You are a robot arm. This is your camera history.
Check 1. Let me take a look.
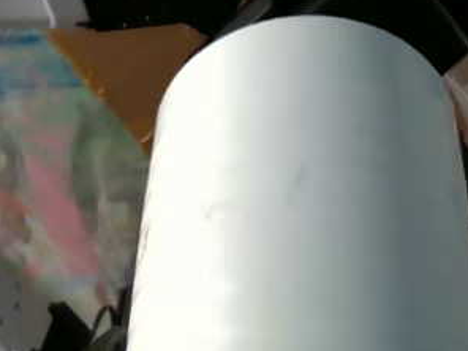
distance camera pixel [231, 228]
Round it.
8 cm
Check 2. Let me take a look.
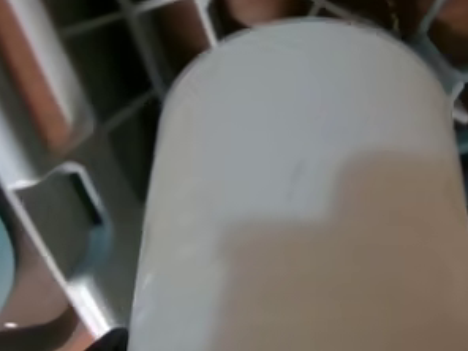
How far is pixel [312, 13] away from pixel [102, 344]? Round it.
15 cm
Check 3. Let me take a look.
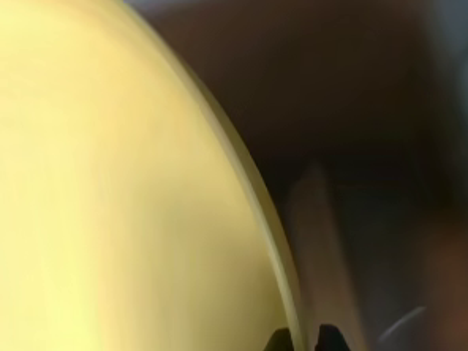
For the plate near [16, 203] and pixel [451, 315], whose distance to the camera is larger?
pixel [451, 315]
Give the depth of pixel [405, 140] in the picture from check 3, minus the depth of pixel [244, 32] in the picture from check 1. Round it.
23 cm
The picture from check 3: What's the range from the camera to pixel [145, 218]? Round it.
13 cm
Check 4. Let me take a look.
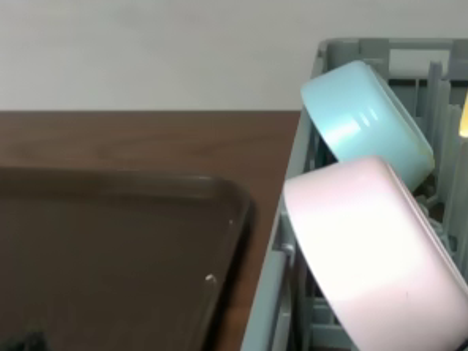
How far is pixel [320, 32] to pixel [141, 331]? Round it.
38 cm
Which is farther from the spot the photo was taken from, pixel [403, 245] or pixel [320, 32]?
pixel [320, 32]
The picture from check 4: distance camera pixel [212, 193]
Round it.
46 cm
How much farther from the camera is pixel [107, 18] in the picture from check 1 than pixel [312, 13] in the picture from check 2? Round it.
5 cm
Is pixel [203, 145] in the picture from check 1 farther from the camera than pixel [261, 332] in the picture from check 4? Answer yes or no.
no
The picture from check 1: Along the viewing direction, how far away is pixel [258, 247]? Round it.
8 cm
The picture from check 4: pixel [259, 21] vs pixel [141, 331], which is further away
pixel [259, 21]
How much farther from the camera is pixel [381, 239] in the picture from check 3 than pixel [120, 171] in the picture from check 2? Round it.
14 cm
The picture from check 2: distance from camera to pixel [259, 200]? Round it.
8 cm
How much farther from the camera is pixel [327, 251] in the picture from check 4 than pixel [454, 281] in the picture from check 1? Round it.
13 cm
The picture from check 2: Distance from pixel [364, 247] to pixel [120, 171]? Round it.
12 cm
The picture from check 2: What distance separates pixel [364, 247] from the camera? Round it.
7 cm
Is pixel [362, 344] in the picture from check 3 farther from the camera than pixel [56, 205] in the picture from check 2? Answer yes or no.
yes
